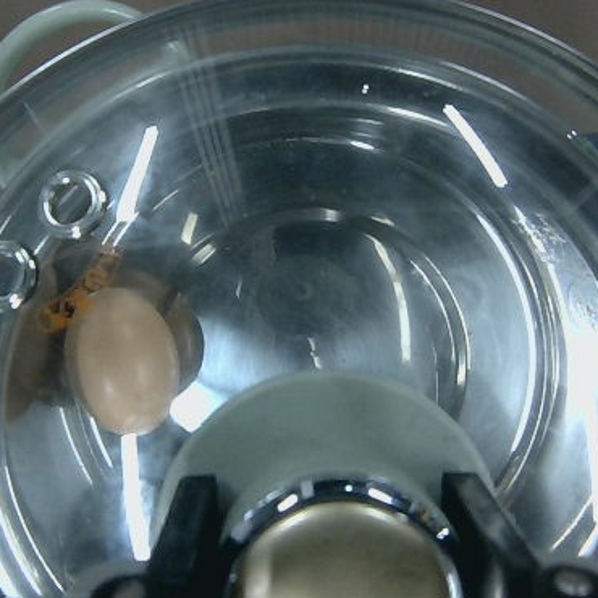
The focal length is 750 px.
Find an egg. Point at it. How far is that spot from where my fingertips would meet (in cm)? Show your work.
Where the fingertips would meet: at (326, 514), depth ≈ 16.0 cm
Egg: at (118, 345), depth ≈ 27.9 cm
Ahead = object depth - fingertip depth = 27.9 - 16.0 = 11.9 cm
Right of the fingertips ≈ -6.9 cm
Down from the fingertips ≈ -2.0 cm
Distance = sqrt(ahead^2 + right^2 + down^2) = sqrt(11.9^2 + (-6.9)^2 + (-2.0)^2) = 13.9 cm
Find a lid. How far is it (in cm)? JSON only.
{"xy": [327, 178], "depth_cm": 27.3}
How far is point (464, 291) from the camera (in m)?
0.293
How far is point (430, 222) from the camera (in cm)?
27.9
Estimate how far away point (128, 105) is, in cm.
21.7
